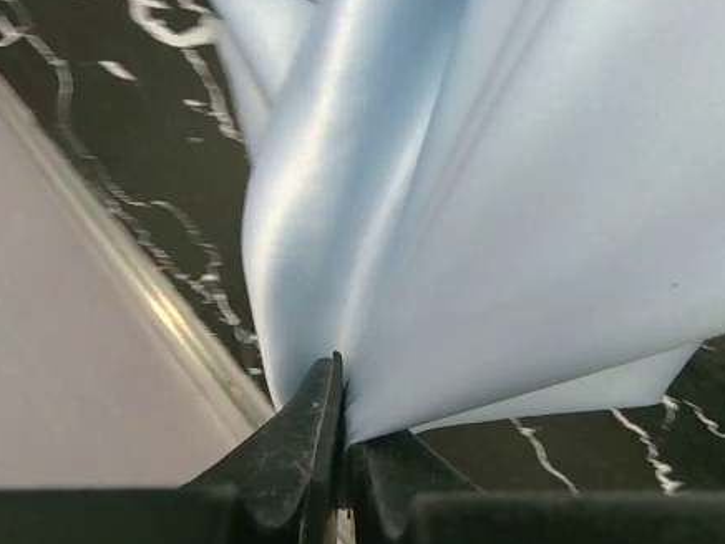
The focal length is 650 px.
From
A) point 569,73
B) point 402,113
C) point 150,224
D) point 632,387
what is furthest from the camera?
point 150,224

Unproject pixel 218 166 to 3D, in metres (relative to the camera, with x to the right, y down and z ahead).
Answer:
(-0.044, -0.032, 0.201)

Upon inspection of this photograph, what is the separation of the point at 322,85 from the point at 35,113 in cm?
11.3

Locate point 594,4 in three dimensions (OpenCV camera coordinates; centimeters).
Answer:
(4.7, -5.4, 13.4)

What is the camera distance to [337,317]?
171 mm

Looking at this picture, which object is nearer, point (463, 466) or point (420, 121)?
point (420, 121)

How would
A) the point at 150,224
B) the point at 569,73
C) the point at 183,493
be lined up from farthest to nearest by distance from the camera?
the point at 150,224
the point at 569,73
the point at 183,493

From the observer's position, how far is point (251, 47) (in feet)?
0.607

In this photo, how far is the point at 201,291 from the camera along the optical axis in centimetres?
21.4

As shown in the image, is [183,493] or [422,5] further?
[422,5]

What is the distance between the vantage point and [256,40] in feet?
0.601

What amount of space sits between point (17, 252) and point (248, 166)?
0.288 feet

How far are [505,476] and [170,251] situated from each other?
13.0cm

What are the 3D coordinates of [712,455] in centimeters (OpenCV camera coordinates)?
(10.0, 5.2, 18.3)

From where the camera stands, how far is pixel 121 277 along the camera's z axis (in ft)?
0.735

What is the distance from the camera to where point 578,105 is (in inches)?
5.46

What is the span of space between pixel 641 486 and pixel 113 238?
0.186m

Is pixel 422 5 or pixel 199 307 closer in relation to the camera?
pixel 422 5

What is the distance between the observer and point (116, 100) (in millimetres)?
204

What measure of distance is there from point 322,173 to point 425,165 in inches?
1.00

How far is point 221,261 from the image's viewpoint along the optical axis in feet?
0.685

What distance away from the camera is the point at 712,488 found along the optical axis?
0.185 meters
